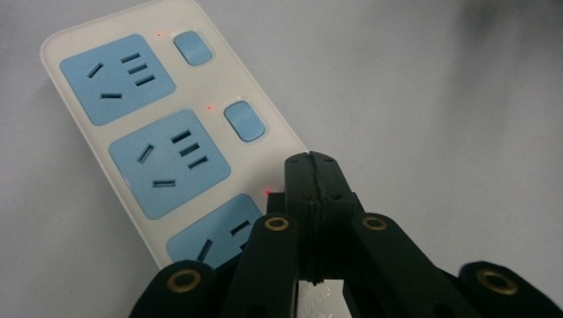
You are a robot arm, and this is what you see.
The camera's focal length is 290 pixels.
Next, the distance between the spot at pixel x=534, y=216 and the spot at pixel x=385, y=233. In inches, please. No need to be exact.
6 inches
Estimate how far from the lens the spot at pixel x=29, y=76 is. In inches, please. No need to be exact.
6 inches
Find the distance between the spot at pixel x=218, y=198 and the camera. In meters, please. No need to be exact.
0.11 meters
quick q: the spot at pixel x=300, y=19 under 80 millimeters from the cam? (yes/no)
no
